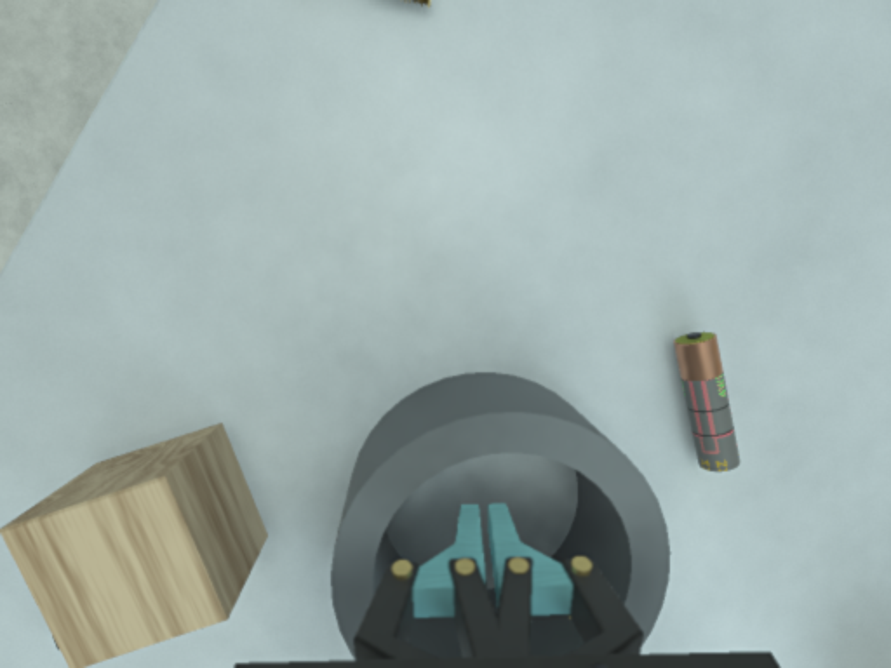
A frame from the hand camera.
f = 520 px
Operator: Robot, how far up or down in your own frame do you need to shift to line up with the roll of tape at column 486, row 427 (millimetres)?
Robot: up: 28 millimetres
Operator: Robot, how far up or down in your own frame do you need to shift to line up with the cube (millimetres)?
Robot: down: 2 millimetres
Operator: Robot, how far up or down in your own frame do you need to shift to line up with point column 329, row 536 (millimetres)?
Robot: down: 39 millimetres
